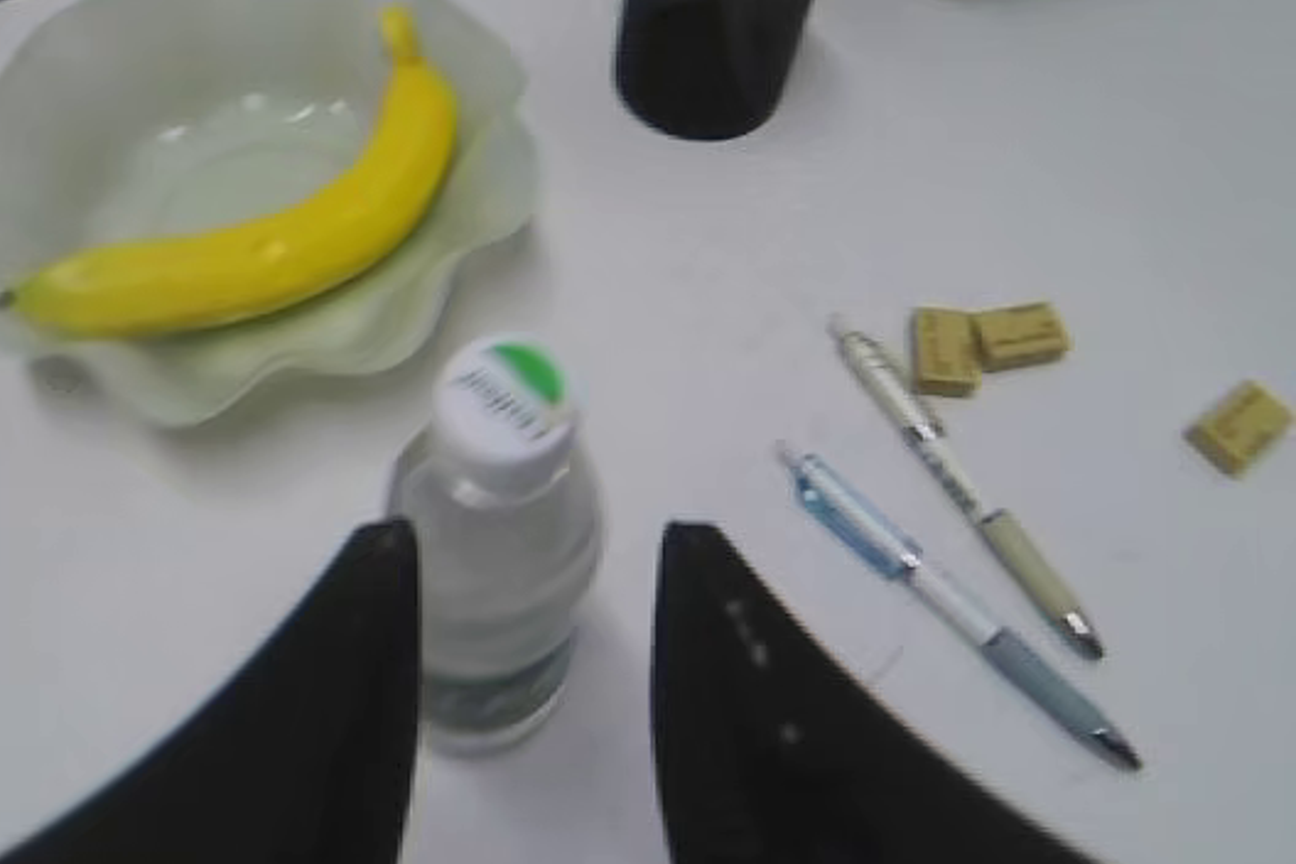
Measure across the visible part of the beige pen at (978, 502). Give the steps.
Real span ≈ 14.4 cm
Endpoints: (835, 318), (1098, 657)
Span in pixels = √((1098 - 835)² + (657 - 318)²) = 429 px
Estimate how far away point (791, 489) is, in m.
0.426
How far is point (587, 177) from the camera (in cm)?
50.7
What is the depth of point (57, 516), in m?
0.414
